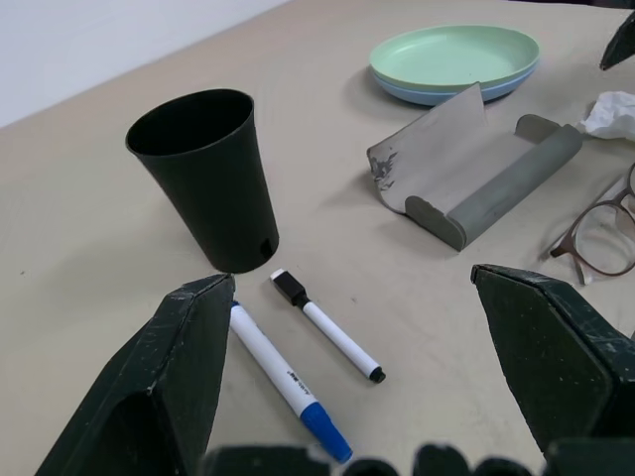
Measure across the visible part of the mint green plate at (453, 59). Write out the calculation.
True size ≈ 18.3 cm
Opposite edges: (370, 59), (537, 59)
Size in pixels = 537 - 370 = 167 px
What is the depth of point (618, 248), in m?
0.260
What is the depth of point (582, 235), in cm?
27.1
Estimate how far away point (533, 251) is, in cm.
26.7
